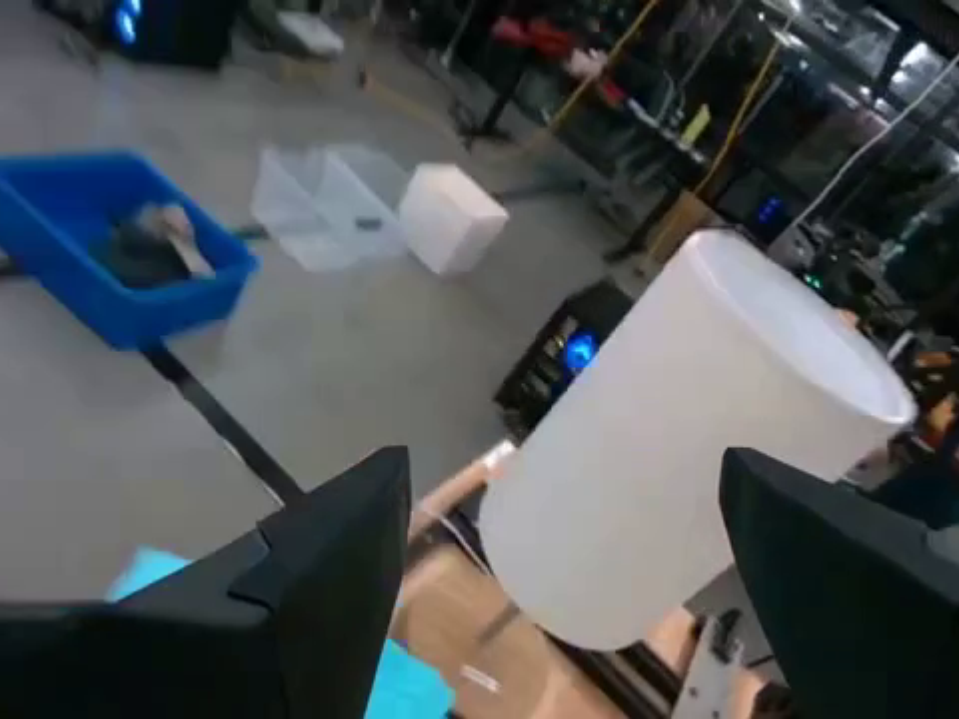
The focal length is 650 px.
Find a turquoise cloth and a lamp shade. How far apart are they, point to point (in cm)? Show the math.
Turquoise cloth: pixel (398, 676), depth ≈ 44.7 cm
Lamp shade: pixel (732, 366), depth ≈ 33.2 cm
Offset across the image ≈ 28.8 cm
Depth offset = 44.7 − 33.2 = 11.5 cm
Straight-line distance = √(offset across the image² + depth offset²) = √(28.8² + 11.5²) = 31.0 cm
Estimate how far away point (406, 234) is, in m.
2.598
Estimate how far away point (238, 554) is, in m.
0.068
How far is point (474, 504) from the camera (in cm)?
67.4
